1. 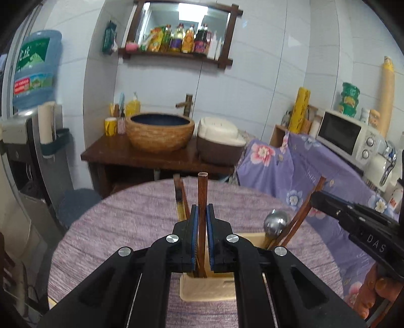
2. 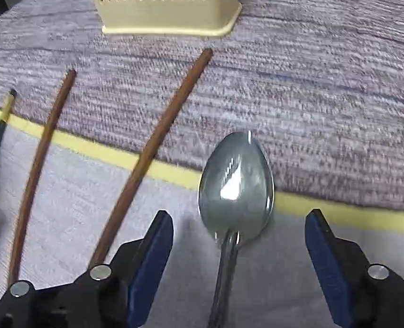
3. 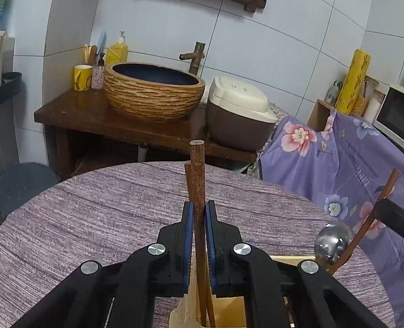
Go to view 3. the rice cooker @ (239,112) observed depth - 61 cm
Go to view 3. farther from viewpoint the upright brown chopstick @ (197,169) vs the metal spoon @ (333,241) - The metal spoon
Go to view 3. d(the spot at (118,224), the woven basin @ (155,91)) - 42 cm
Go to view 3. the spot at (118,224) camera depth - 34 cm
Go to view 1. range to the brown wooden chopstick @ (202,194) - 12 cm
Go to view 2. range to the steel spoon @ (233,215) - 13 cm
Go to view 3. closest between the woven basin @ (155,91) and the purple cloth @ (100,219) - The purple cloth
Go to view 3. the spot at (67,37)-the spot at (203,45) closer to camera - The spot at (67,37)
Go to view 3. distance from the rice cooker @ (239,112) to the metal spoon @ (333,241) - 49 cm
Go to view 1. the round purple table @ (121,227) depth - 33 cm
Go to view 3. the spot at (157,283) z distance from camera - 6 cm
